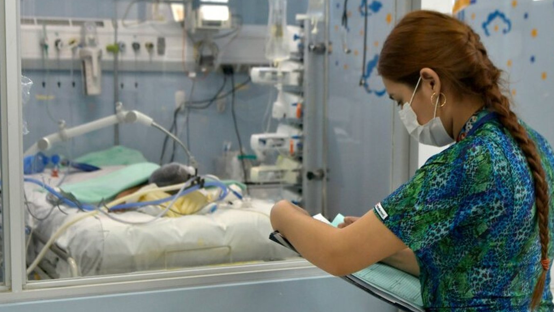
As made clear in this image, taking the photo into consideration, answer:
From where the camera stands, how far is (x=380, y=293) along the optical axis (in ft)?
4.93

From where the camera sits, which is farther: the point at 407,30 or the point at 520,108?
the point at 520,108

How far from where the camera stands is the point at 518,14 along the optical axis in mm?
2579

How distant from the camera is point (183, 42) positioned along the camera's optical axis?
11.3 ft

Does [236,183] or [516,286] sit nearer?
[516,286]

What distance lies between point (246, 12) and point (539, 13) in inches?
53.1

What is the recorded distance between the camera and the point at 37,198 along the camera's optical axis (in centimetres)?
212

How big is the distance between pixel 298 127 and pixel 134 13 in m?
1.00

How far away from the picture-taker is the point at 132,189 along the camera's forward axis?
2566 millimetres

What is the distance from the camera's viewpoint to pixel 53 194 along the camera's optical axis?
228cm

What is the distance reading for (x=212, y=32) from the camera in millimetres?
3432

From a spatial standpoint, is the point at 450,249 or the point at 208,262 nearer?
the point at 450,249

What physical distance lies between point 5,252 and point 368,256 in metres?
1.05

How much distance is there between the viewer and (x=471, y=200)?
1.28m

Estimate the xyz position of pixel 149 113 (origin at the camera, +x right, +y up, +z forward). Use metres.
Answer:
(-0.63, 0.21, 3.43)

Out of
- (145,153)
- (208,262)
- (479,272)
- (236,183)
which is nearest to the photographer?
(479,272)

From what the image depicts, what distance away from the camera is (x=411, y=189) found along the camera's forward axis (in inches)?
51.8

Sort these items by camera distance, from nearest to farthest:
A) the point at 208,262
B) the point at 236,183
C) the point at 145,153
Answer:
1. the point at 208,262
2. the point at 236,183
3. the point at 145,153

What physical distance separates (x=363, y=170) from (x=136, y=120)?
91 cm

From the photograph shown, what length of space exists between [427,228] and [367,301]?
0.98 meters

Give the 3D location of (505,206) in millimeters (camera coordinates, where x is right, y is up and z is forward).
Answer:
(424, -93, 1281)

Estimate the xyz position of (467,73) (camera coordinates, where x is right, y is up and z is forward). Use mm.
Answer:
(368, 159, 1340)

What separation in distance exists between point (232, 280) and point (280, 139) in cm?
122
